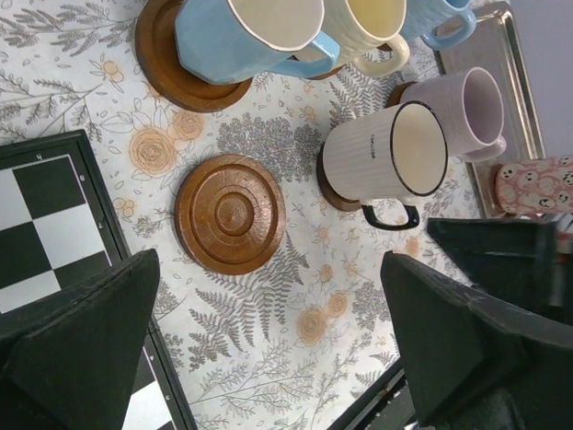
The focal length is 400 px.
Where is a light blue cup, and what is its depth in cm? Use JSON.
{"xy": [245, 27], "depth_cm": 24.2}
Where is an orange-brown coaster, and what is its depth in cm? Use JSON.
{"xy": [231, 214], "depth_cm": 36.2}
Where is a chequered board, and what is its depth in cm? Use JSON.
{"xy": [1, 237], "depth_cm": 24.9}
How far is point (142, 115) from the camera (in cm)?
32.4
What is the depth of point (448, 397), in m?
0.097
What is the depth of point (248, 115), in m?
0.383
